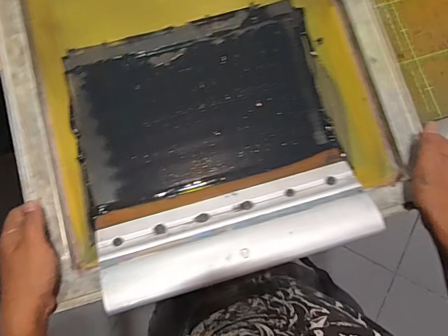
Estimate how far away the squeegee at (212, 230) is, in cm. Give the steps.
Opposite edges: (99, 277), (372, 199)
Physical size ≈ 31.5 cm
Apparent size = sqrt((372 - 99)^2 + (277 - 199)^2) = 284 px
Focal length ≈ 410 px
Distance = focal length * physical size / apparent size = 410 * 31.5 / 284 = 45.5 cm
